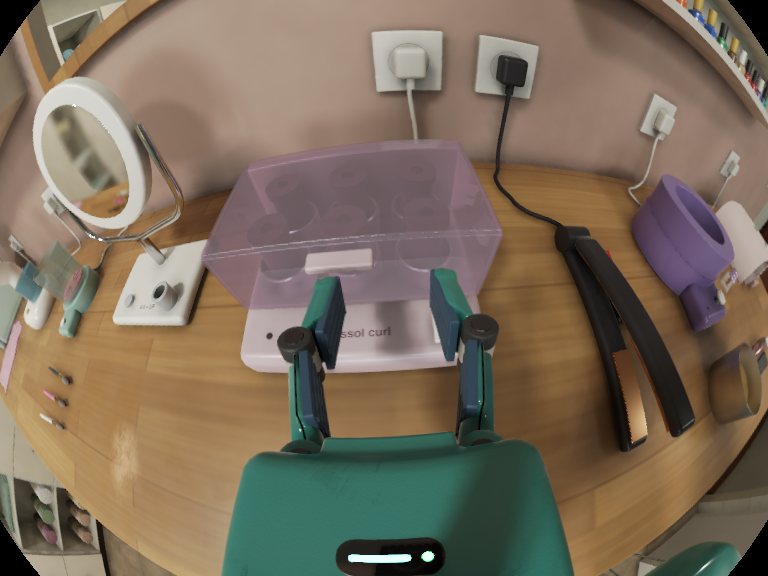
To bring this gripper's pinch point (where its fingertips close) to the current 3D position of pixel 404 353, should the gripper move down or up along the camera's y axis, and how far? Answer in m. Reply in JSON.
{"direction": "down", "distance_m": 0.038}

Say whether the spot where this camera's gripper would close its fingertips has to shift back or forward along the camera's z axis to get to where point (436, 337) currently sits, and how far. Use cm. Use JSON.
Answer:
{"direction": "forward", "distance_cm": 4.8}

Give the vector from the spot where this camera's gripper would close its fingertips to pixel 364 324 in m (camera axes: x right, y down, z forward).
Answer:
(-0.016, 0.018, 0.065)

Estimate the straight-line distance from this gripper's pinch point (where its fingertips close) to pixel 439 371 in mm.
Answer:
111

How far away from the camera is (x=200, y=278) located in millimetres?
282

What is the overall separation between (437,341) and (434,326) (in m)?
0.011

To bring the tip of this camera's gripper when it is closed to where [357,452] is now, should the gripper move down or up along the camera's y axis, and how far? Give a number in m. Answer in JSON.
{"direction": "down", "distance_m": 0.029}

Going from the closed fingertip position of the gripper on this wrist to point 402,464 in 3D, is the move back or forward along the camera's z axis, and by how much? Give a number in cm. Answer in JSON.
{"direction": "back", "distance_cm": 8.9}

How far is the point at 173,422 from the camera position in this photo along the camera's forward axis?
0.194 m

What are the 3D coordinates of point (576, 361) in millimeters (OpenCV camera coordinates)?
(184, 70, 207)

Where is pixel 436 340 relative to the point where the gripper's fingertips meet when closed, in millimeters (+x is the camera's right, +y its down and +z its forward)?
(35, 28, 47)

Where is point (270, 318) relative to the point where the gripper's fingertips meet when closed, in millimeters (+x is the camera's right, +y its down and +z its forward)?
(-95, 16, 73)

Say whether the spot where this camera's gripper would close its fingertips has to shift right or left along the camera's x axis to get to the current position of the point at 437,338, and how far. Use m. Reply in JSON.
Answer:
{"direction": "right", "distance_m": 0.036}

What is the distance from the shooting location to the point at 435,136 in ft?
1.142

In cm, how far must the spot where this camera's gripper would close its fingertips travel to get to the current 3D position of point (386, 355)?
6.6

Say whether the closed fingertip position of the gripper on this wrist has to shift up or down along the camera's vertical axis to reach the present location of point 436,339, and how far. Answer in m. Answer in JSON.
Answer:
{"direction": "down", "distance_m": 0.027}

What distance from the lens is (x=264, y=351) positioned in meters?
0.193

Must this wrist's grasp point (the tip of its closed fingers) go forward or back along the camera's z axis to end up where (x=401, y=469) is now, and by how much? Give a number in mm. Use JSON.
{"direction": "back", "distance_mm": 90}
